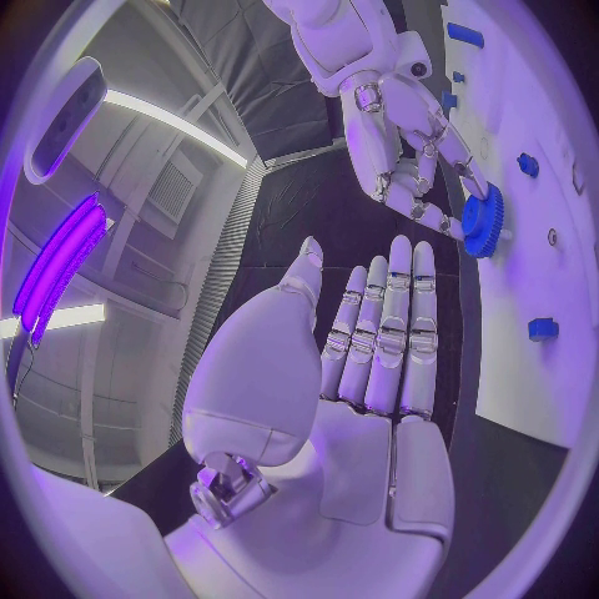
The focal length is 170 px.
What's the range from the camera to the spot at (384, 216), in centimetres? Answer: 71.7 cm
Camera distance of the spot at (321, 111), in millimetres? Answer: 855 mm
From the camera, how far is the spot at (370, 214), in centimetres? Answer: 75.8 cm
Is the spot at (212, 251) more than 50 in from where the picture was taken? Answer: Yes
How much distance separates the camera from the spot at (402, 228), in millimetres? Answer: 660 mm
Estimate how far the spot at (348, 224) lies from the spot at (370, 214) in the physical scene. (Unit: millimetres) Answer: 114 mm
